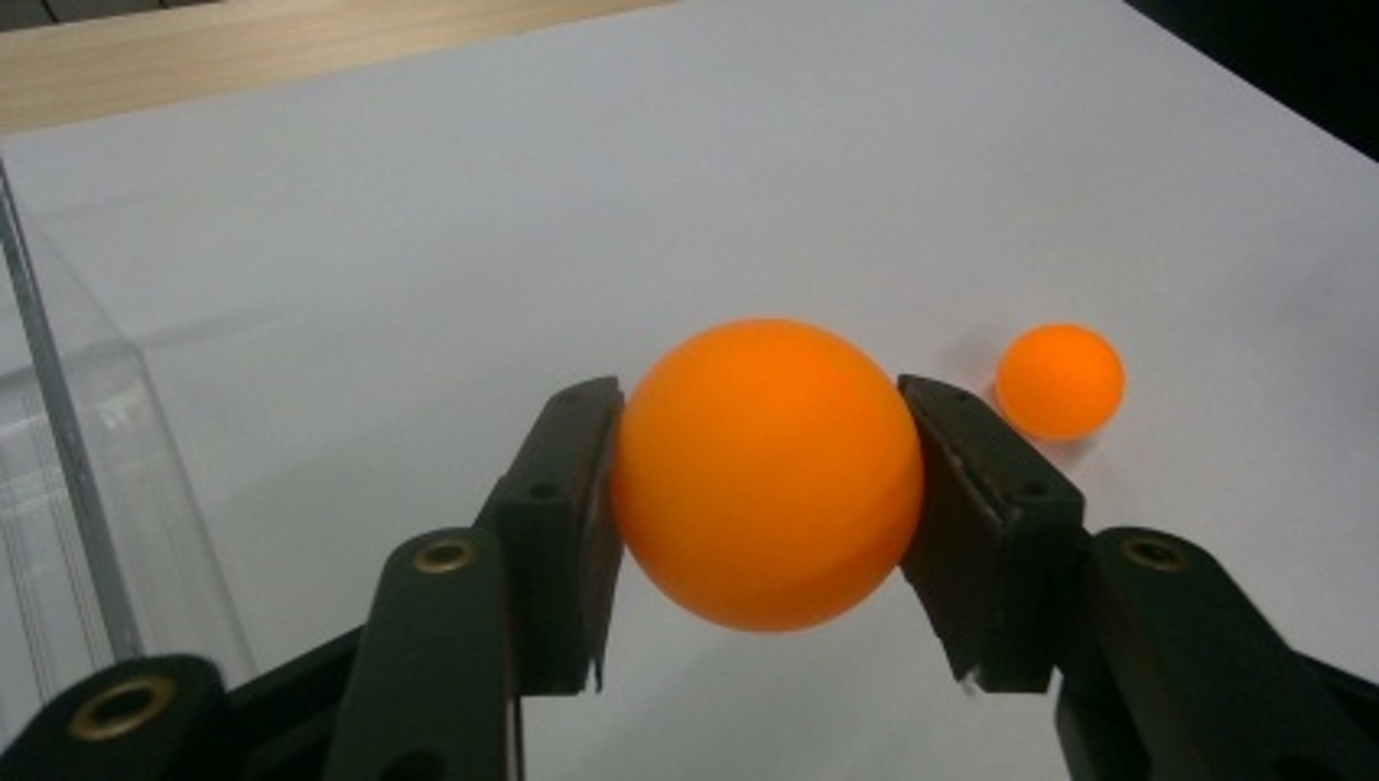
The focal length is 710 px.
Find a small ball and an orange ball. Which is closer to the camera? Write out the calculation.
Small ball: at (1061, 382), depth ≈ 22.8 cm
Orange ball: at (765, 476), depth ≈ 6.9 cm
Depths: 6.9 < 22.8
Closer: orange ball
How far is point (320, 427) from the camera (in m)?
0.209
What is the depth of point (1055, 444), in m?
0.254
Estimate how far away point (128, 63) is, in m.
0.308
